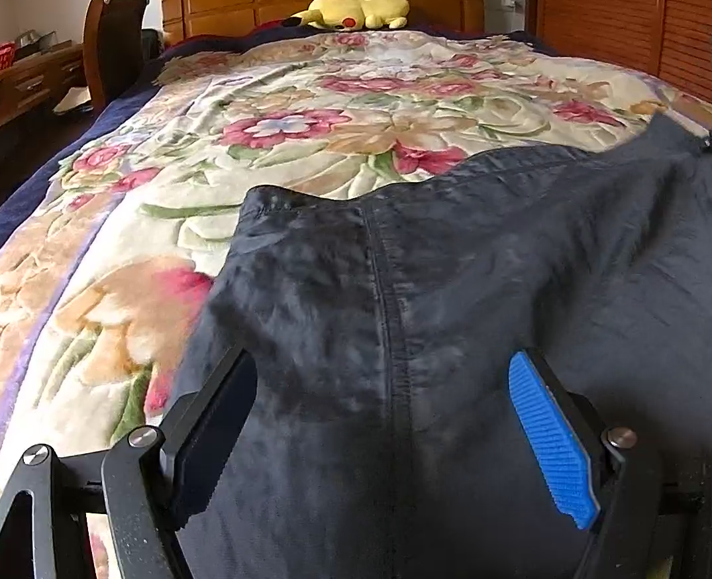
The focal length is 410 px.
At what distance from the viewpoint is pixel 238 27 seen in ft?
4.42

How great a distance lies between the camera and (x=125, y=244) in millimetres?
328

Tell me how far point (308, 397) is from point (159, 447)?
99mm

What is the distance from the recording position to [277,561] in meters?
0.12

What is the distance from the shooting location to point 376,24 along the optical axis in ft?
4.17

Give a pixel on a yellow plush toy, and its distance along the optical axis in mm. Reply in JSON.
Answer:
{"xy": [356, 6], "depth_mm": 1240}

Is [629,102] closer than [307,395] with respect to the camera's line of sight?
No

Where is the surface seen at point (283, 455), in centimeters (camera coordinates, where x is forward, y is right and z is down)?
(14.9, -2.9, 6.4)

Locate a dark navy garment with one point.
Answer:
(459, 311)

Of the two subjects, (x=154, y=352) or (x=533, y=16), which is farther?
(x=533, y=16)

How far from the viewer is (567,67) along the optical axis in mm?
804

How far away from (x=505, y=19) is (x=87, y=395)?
7.034 feet

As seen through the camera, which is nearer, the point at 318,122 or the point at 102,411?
the point at 102,411

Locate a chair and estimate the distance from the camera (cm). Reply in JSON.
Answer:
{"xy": [118, 39], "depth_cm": 87.5}

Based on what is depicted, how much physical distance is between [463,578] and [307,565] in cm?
5.2

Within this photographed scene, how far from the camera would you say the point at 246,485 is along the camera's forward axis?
0.14 metres

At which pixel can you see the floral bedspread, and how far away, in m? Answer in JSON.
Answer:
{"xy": [273, 138], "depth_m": 0.516}

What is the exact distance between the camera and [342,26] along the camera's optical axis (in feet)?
4.12

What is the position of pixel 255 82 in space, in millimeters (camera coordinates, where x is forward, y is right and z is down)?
(852, -240, -474)

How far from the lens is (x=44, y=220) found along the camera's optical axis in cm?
38.6

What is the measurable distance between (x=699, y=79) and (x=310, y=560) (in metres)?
1.21
